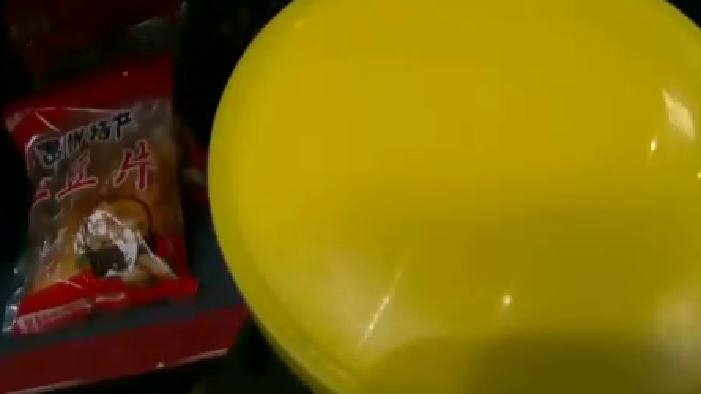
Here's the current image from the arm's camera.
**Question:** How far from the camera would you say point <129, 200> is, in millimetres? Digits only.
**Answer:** 485

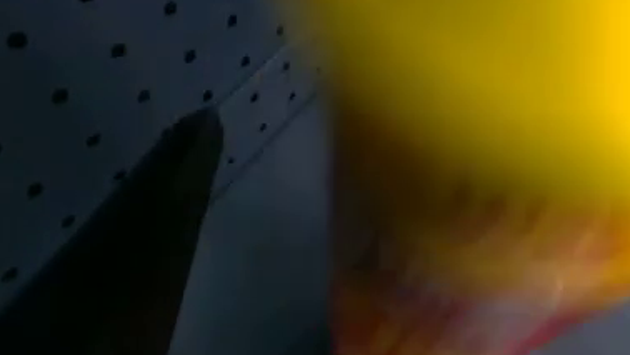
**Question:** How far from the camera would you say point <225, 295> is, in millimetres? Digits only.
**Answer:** 264

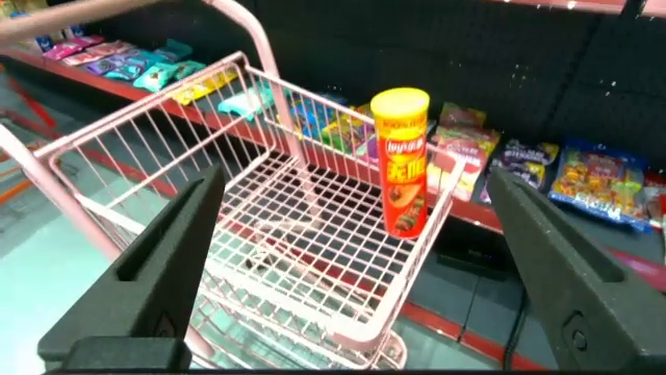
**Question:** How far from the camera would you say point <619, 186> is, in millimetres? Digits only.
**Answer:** 680

